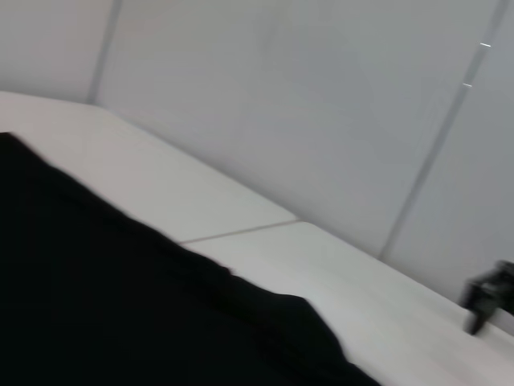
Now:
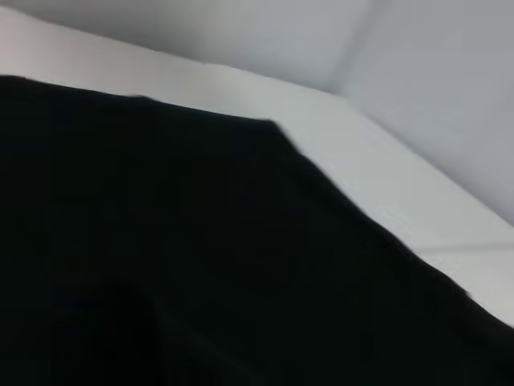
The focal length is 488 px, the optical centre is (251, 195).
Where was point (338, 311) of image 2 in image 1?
[65, 315]
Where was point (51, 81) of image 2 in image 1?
out of view
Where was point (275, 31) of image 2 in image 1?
out of view
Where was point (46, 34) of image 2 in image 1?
out of view
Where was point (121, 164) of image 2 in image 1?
out of view
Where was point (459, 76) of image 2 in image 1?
[202, 74]
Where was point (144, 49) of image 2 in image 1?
out of view
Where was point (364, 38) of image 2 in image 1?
[106, 44]
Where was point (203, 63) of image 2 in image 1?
out of view
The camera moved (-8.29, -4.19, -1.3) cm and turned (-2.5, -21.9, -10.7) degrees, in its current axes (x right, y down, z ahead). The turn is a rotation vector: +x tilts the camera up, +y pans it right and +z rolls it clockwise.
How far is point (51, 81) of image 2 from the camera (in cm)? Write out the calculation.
Match in image 1: out of view, so can't triangulate
Estimated depth ≈ 58.5 cm
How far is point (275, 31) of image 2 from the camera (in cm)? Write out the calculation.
Match in image 1: out of view, so can't triangulate
Estimated depth ≈ 100.6 cm
